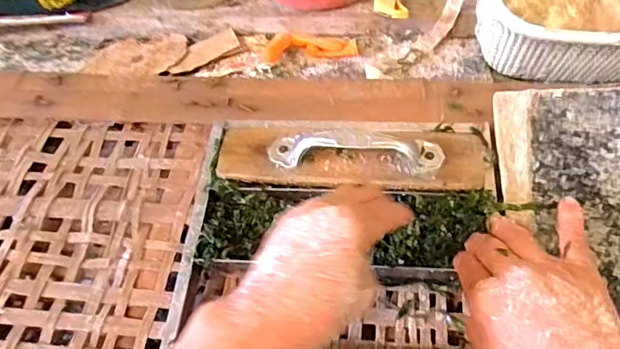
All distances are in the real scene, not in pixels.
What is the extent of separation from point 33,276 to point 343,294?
295 millimetres

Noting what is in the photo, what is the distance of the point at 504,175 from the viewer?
38.7cm

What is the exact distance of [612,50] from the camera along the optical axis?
453 millimetres

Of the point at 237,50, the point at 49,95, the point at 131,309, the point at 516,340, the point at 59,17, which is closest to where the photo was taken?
the point at 516,340

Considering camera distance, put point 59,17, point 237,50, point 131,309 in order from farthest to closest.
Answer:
point 59,17 > point 237,50 > point 131,309

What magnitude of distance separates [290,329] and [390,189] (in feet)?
0.57

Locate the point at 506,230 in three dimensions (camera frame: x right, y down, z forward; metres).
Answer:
(0.136, 0.039, 0.336)

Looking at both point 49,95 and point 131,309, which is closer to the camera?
point 131,309

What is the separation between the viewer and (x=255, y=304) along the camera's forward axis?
26.1 cm

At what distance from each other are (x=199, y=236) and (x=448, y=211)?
19.8 cm

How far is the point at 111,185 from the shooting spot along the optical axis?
0.48 m

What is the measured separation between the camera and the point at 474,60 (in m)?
0.56

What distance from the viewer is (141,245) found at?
17.00 inches

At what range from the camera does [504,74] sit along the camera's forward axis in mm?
533

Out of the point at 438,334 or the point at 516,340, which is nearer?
the point at 516,340

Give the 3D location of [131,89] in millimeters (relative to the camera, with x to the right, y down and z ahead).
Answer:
(-185, -89, 533)

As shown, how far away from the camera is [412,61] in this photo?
0.56 meters

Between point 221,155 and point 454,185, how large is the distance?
197mm

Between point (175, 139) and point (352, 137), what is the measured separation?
0.19 meters

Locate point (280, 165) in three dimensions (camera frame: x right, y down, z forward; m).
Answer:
(-0.024, -0.008, 0.418)

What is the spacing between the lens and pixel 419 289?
387 millimetres

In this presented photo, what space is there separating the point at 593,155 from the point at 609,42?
12.3cm
